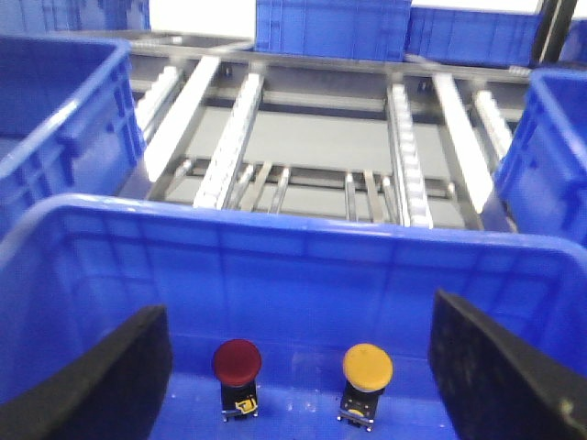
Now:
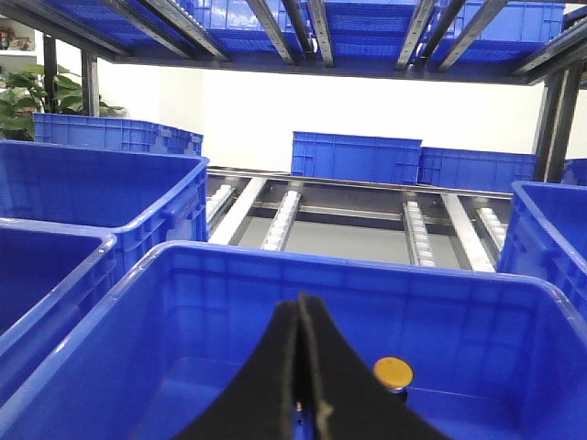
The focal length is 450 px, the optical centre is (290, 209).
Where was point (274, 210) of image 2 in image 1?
[231, 101]
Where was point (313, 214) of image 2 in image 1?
[279, 105]
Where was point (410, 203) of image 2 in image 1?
[395, 89]
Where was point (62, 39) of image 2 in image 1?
out of view
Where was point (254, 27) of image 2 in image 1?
out of view
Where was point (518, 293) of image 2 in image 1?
[540, 262]
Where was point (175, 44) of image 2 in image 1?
out of view
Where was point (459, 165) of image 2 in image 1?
[453, 28]
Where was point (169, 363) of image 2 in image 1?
[86, 341]
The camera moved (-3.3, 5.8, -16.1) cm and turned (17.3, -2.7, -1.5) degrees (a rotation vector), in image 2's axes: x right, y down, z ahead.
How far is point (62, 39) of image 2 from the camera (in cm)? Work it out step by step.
In image 1: out of view, so can't triangulate
Estimated depth ≈ 180.1 cm
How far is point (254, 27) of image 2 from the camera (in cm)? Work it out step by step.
In image 1: out of view, so can't triangulate
Estimated depth ≈ 175.1 cm
